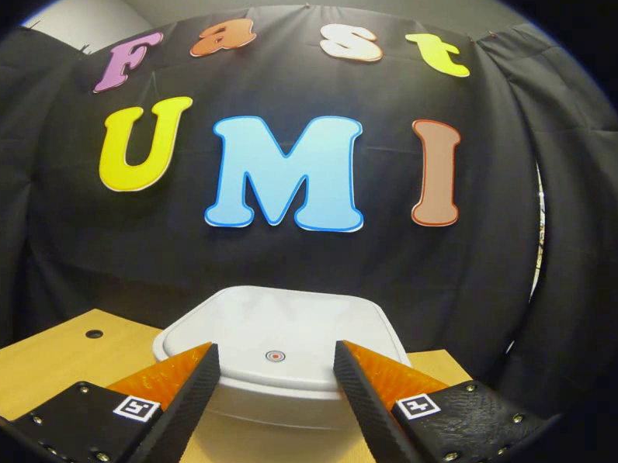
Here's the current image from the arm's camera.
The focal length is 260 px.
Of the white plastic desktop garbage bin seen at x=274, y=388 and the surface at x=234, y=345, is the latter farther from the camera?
yes
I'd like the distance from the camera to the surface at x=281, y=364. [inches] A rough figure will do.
6 inches
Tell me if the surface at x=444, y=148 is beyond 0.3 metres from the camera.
yes
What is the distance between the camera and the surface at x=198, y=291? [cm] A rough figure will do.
55 centimetres
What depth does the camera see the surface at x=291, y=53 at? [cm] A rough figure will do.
52 centimetres
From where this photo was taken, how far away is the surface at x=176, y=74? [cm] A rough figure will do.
51 centimetres
